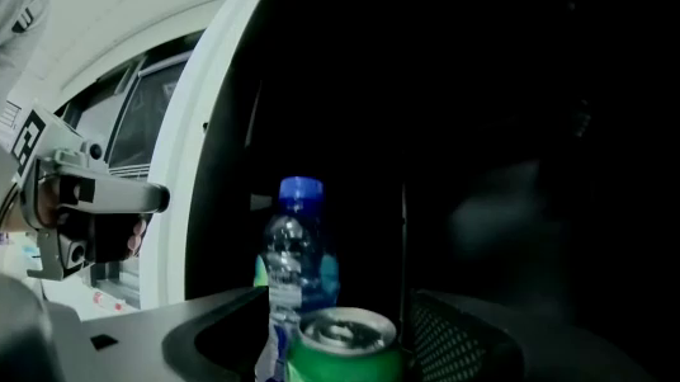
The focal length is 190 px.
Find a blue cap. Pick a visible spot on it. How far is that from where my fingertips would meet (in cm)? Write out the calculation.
Where the fingertips would meet: pixel (323, 289), depth ≈ 10.7 cm
Blue cap: pixel (292, 187), depth ≈ 15.0 cm
Forward = object depth − fingertip depth = 15.0 − 10.7 = 4.3 cm
Right of the fingertips ≈ -2.7 cm
Down from the fingertips ≈ -6.3 cm
Straight-line distance = √(forward² + right² + down²) = √(4.3² + (-2.7)² + (-6.3)²) = 8.1 cm
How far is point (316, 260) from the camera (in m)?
0.148
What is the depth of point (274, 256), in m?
0.135
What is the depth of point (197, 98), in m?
0.522
